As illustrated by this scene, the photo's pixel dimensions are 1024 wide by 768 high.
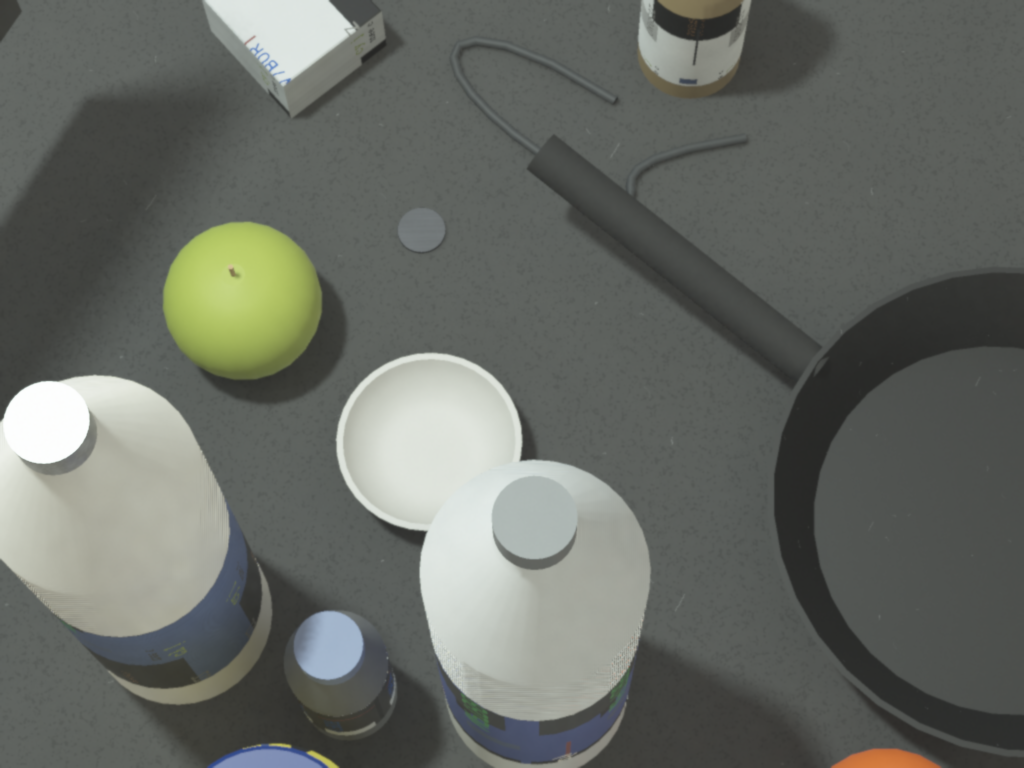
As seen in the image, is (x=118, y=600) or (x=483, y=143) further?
(x=483, y=143)

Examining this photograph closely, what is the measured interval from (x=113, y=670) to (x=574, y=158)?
1.072 ft

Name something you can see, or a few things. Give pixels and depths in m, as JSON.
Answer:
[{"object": "coin", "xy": [421, 230], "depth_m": 1.139}]

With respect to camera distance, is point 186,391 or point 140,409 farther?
point 186,391

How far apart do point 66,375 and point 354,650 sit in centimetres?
25.3

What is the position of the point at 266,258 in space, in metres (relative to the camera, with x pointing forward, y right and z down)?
(1.064, -0.118, -0.060)

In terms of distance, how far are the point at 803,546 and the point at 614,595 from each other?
0.266 m

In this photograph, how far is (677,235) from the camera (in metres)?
1.075

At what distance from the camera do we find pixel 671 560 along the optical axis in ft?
3.557

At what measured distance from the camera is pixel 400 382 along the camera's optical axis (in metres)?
1.100

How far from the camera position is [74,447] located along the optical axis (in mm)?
781

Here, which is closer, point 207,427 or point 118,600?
point 118,600

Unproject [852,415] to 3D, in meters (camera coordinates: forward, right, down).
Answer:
(1.102, 0.169, 0.016)

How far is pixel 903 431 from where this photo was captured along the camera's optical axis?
43.28 inches

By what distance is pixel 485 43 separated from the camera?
117.0cm

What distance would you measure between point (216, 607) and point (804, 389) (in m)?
0.306

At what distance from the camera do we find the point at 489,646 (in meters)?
0.821

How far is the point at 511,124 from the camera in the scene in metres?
1.160
